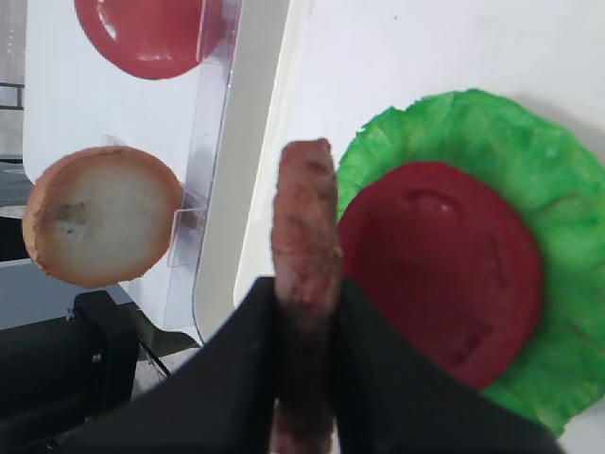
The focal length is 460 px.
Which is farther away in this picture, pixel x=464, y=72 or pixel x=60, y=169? Pixel x=60, y=169
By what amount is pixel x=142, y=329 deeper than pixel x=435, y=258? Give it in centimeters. ~31.5 cm
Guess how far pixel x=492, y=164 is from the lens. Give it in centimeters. ~15.2 cm
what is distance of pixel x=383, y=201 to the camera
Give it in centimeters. ~17.4 cm
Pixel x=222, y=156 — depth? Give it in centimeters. ~26.4 cm
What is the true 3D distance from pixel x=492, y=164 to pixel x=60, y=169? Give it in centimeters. ~23.3 cm
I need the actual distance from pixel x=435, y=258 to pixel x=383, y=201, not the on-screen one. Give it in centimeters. ~2.9 cm
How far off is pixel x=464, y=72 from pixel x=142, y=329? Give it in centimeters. ~41.2 cm
